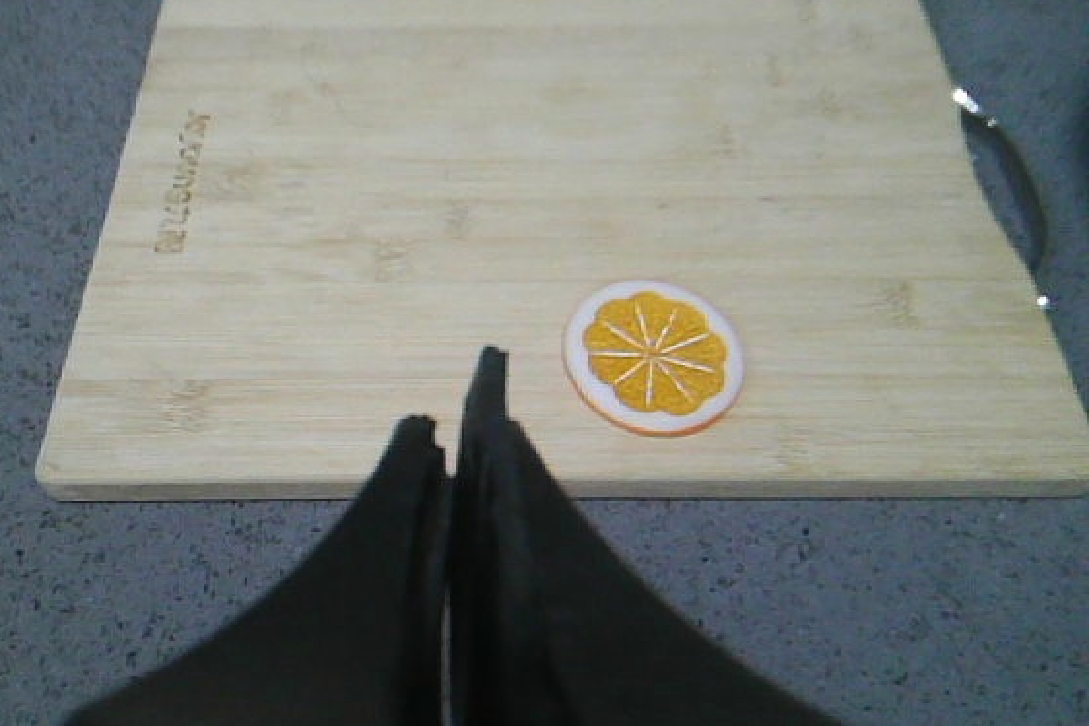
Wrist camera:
> What would you say the width of the orange slice at pixel x=651, y=352 is? No need to be exact. Use a full sentence.
The orange slice at pixel x=651, y=352 is approximately 2 inches in width.
> How far away from the viewer does the orange slice at pixel x=651, y=352 sit? No need to be exact. Use a full sentence.
Relative to the camera, the orange slice at pixel x=651, y=352 sits at a depth of 12 inches.
